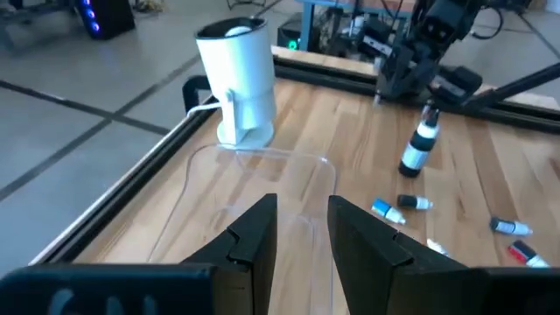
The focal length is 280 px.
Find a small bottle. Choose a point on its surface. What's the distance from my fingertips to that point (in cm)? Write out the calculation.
Where the fingertips would meet: at (308, 209), depth ≈ 11.0 cm
Small bottle: at (381, 206), depth ≈ 40.2 cm
Forward = object depth − fingertip depth = 40.2 − 11.0 = 29.2 cm
Right of the fingertips ≈ 13.2 cm
Down from the fingertips ≈ 4.8 cm
Distance = √(forward² + right² + down²) = √(29.2² + 13.2² + 4.8²) = 32.4 cm
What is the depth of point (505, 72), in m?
2.653
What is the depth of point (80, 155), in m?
1.672
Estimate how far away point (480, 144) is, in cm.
54.7
